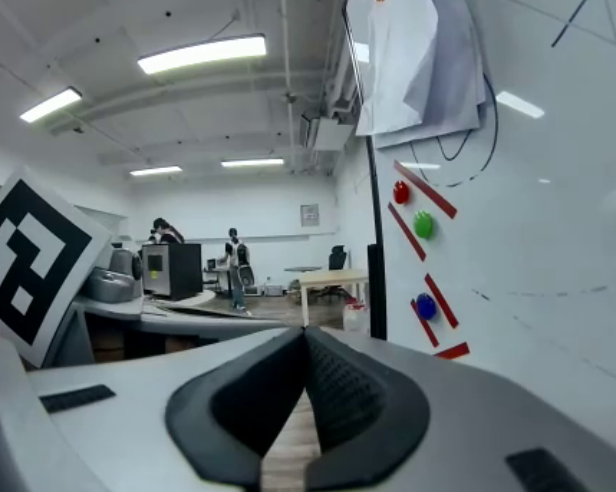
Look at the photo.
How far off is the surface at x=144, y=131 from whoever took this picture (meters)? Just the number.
3.07
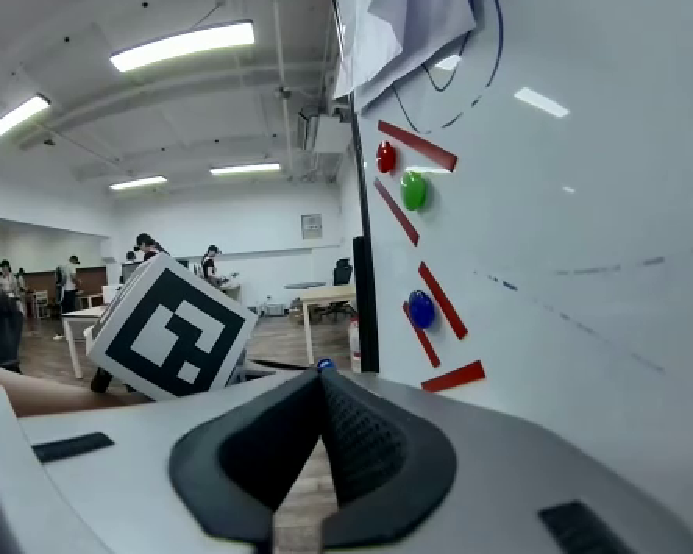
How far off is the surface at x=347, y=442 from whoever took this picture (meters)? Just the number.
0.08
